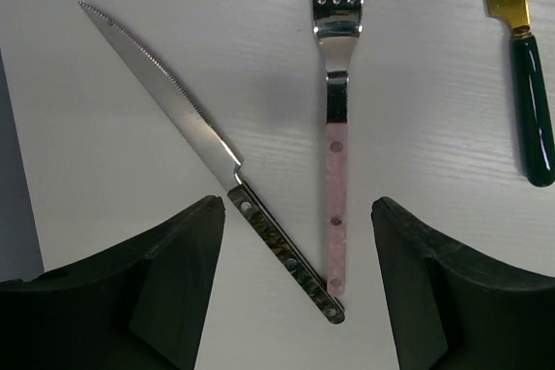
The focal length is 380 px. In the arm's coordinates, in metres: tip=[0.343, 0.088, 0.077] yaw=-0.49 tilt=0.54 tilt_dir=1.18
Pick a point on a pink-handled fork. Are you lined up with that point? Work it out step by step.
Pink-handled fork: pixel (335, 162)
Spot straight below the gripper: (308, 149)
Error right in the picture ≈ 0.014 m
Error up in the picture ≈ -0.007 m
Picture right, in the arm's axes = (cos(yaw), sin(yaw)) = (cos(-0.49), sin(-0.49)) = (0.882, -0.471)
Picture up, in the arm's axes = (-sin(yaw), cos(yaw)) = (0.471, 0.882)
Move = error right * picture right + error up * picture up = 0.014 * (0.882, -0.471) + (-0.007) * (0.471, 0.882) = (0.009, -0.013) m
New position = tip + move = (0.343, 0.088) + (0.009, -0.013) = (0.352, 0.075) m
Length of the move = sqrt(0.009^2 + (-0.013)^2) = 0.016 m
Lined up (within 0.02 m)? 0.016 < 0.02, so yes
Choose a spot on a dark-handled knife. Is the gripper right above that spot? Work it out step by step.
Dark-handled knife: pixel (209, 152)
Spot straight below the gripper: (308, 149)
Error right in the picture ≈ -0.055 m
Error up in the picture ≈ -0.002 m
Picture right, in the arm's axes = (cos(yaw), sin(yaw)) = (cos(-0.49), sin(-0.49)) = (0.882, -0.471)
Picture up, in the arm's axes = (-sin(yaw), cos(yaw)) = (0.471, 0.882)
Move = error right * picture right + error up * picture up = -0.055 * (0.882, -0.471) + (-0.002) * (0.471, 0.882) = (-0.049, 0.024) m
New position = tip + move = (0.343, 0.088) + (-0.049, 0.024) = (0.294, 0.112) m
Length of the move = sqrt((-0.049)^2 + 0.024^2) = 0.055 m
Lined up (within 0.02 m)? 0.055 >= 0.02, so no
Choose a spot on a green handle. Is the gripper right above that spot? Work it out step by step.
Green handle: pixel (517, 44)
Spot straight below the gripper: (308, 149)
Error right in the picture ≈ 0.099 m
Error up in the picture ≈ 0.054 m
Picture right, in the arm's axes = (cos(yaw), sin(yaw)) = (cos(-0.49), sin(-0.49)) = (0.882, -0.471)
Picture up, in the arm's axes = (-sin(yaw), cos(yaw)) = (0.471, 0.882)
Move = error right * picture right + error up * picture up = 0.099 * (0.882, -0.471) + 0.054 * (0.471, 0.882) = (0.113, 0.001) m
New position = tip + move = (0.343, 0.088) + (0.113, 0.001) = (0.456, 0.089) m
Length of the move = sqrt(0.113^2 + 0.001^2) = 0.113 m
Lined up (within 0.02 m)? 0.113 >= 0.02, so no
